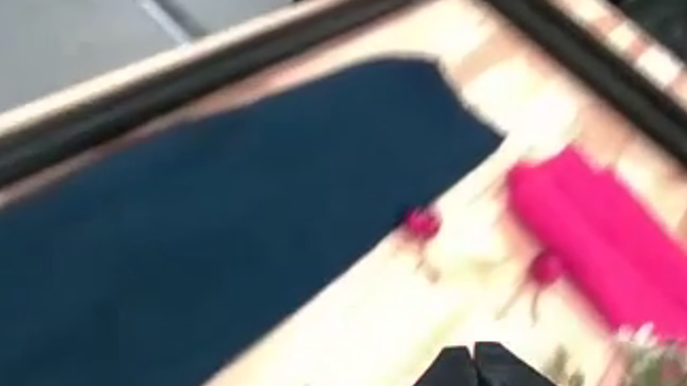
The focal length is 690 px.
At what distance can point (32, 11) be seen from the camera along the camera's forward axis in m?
1.762

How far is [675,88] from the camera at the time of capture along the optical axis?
0.773 metres

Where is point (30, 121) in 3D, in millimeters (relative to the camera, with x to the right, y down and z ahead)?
(-176, -39, 412)

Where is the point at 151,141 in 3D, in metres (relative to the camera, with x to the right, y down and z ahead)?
(-0.114, -0.030, 0.431)

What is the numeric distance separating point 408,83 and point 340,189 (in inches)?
5.12

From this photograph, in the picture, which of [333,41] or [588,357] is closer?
[588,357]

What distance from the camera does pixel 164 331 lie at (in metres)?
0.351

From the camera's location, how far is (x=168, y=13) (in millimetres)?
1950

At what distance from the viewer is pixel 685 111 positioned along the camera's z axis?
69.6 cm

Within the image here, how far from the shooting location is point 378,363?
38.8cm

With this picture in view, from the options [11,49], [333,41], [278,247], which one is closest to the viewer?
[278,247]

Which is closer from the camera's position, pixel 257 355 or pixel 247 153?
pixel 257 355

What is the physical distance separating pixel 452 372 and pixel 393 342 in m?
0.317

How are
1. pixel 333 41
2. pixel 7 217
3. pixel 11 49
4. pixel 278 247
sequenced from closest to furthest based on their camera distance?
pixel 7 217 < pixel 278 247 < pixel 333 41 < pixel 11 49

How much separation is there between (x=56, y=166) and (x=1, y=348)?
0.123m

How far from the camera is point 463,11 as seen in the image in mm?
700

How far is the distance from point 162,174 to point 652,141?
491 millimetres

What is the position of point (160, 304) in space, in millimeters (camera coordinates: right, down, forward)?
(-94, 58, 362)

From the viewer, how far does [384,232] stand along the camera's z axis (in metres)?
0.456

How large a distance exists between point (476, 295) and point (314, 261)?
0.113m

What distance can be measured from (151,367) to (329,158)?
19.4cm

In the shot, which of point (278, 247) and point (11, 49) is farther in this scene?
point (11, 49)

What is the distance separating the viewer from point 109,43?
1.784 m
